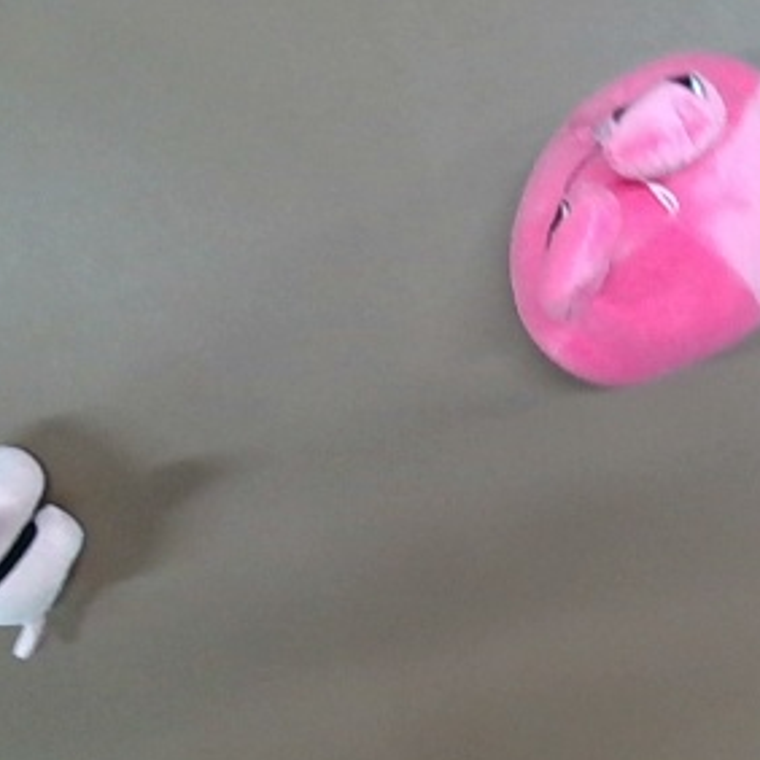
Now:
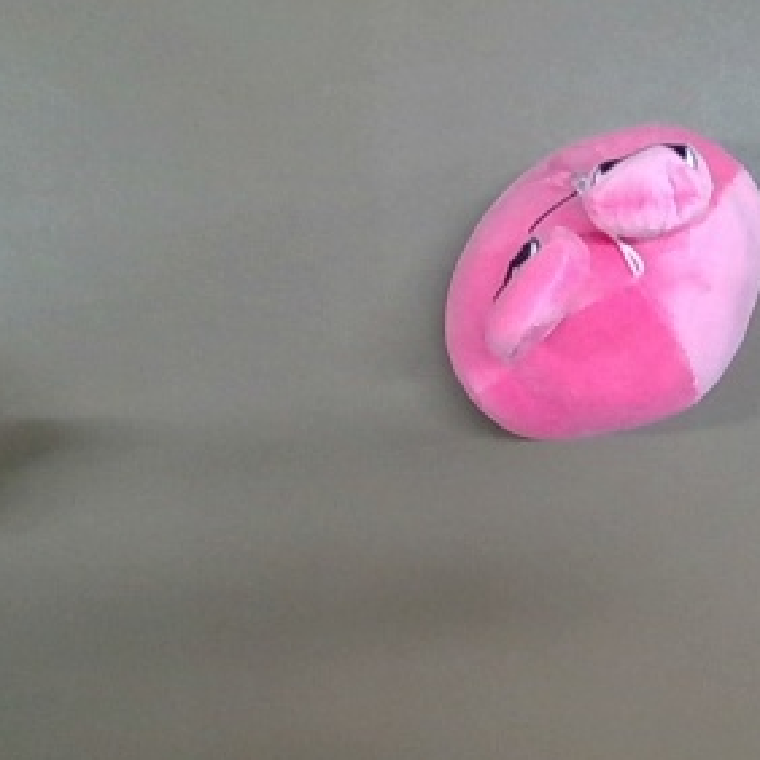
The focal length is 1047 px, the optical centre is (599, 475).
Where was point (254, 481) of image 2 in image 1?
[378, 476]
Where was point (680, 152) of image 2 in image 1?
[685, 83]
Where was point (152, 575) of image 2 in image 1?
[309, 579]
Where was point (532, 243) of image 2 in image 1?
[563, 206]
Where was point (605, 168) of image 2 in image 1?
[617, 116]
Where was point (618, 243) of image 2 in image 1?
[648, 185]
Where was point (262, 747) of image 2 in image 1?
[440, 716]
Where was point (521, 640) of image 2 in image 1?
[653, 576]
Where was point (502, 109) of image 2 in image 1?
[526, 75]
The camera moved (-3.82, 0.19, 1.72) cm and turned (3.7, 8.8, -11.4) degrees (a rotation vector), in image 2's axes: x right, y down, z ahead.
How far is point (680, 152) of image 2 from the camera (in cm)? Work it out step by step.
Same point in image 1: (685, 83)
Lens distortion: small
With the camera's turn undone = (685, 83) rotated by (-3.7, -8.8, 11.4) degrees = (592, 168)
Disparity in x = 592 - 680 = -88 px
Pixels from centre = 592 - 599 = -7 px
Depth = (focal length · move right - pixels from centre · move ahead) / disparity = (1047 · (-3.82) - (-7) · 1.72) / (-88) = (-3999.54 - (-12.04)) / (-88) = -3987.5 / (-88) = 45.3 cm
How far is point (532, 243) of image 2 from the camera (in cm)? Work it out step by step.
Same point in image 1: (563, 206)
Lens distortion: small
With the camera's turn undone = (563, 206) rotated by (-3.7, -8.8, 11.4) degrees = (450, 256)
Disparity in x = 450 - 532 = -82 px
Pixels from centre = 450 - 599 = -149 px
Depth = (focal length · move right - pixels from centre · move ahead) / disparity = (1047 · (-3.82) - (-149) · 1.72) / (-82) = (-3999.54 - (-256.28)) / (-82) = -3743.26 / (-82) = 45.6 cm
